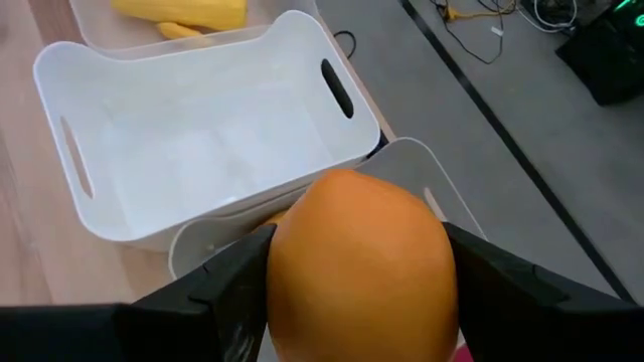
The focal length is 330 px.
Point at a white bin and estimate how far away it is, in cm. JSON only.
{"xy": [191, 140], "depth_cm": 28.4}
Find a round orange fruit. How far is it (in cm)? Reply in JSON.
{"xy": [356, 256], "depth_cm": 7.4}
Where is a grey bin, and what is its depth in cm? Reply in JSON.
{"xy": [408, 167], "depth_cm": 26.7}
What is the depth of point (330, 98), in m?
0.286
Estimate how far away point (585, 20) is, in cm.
213.3
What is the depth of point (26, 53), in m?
0.275
